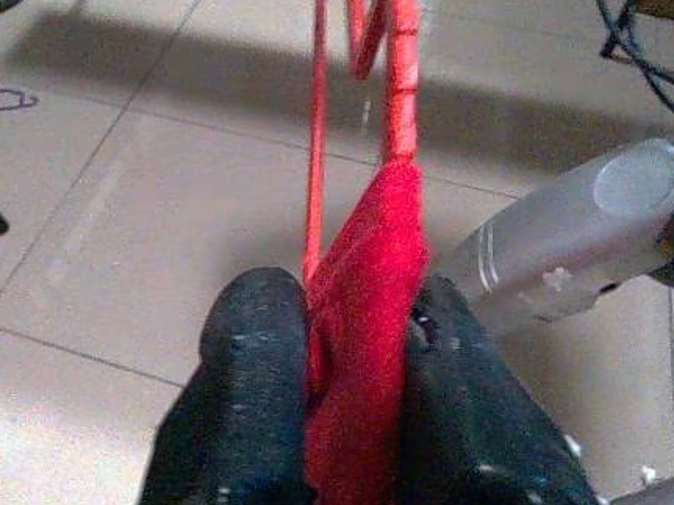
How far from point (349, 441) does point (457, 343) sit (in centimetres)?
1.7

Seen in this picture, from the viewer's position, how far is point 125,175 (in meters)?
1.176

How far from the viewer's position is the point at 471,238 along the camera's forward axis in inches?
21.74

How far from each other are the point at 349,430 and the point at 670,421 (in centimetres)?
107.7

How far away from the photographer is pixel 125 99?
1269 millimetres

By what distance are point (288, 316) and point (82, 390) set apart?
98.1 cm

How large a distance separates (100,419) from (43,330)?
18.4 centimetres

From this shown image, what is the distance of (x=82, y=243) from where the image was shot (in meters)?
1.086

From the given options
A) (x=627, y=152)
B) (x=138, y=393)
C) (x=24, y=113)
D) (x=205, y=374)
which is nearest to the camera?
(x=205, y=374)

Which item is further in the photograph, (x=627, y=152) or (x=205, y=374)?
(x=627, y=152)

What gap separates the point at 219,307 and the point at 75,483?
932 millimetres

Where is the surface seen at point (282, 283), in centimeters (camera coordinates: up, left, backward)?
(-0.4, 0.7, -7.9)

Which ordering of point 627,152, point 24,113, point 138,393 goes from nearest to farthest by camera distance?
point 627,152 → point 138,393 → point 24,113

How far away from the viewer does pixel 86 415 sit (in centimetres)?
93.0

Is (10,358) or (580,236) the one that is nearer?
(580,236)

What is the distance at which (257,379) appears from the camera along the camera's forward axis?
0.065 meters

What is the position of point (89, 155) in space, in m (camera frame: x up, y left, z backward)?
(0.186, 0.477, -1.191)

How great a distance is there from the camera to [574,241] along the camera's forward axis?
459mm

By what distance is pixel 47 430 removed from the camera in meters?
0.911

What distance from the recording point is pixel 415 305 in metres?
0.081

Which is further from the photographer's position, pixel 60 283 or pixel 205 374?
pixel 60 283

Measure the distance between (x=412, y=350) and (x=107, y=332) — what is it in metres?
1.014

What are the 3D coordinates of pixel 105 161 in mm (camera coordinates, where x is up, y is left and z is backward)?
(173, 445, -1188)
